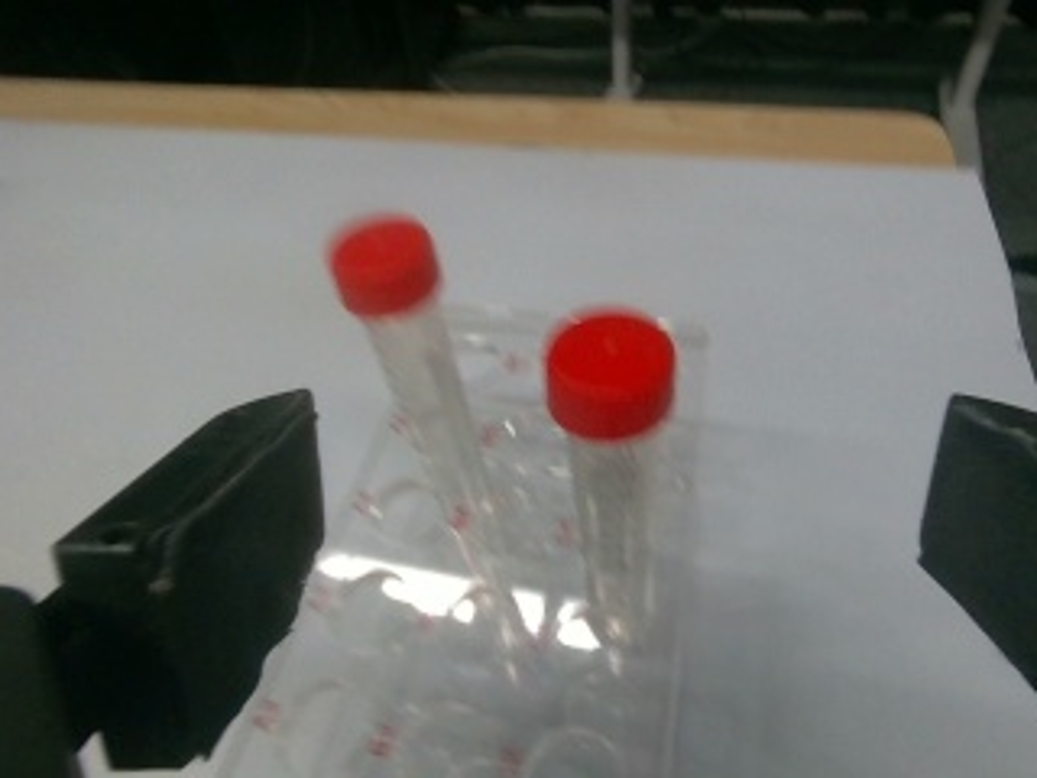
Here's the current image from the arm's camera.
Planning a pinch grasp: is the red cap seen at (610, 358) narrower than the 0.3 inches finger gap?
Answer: no
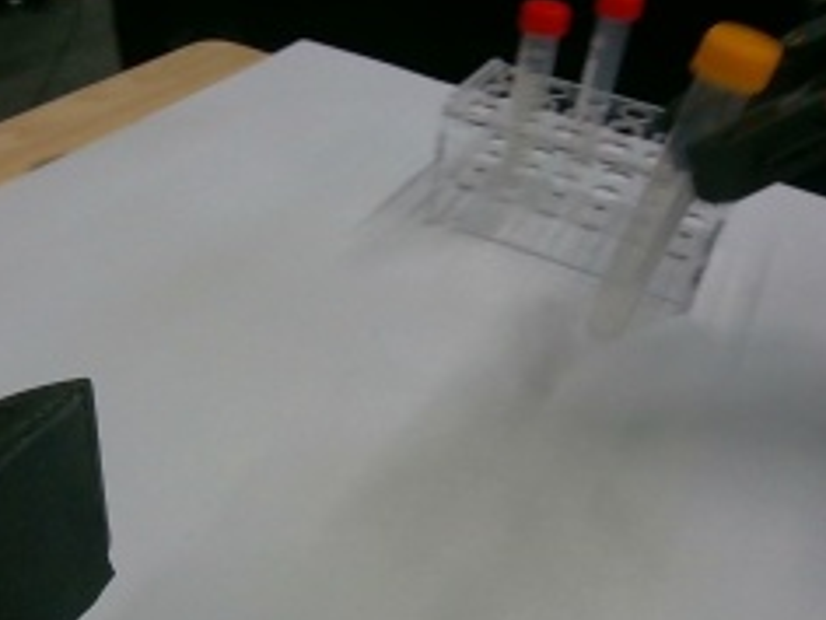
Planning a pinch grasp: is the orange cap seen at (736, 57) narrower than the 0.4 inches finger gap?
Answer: no
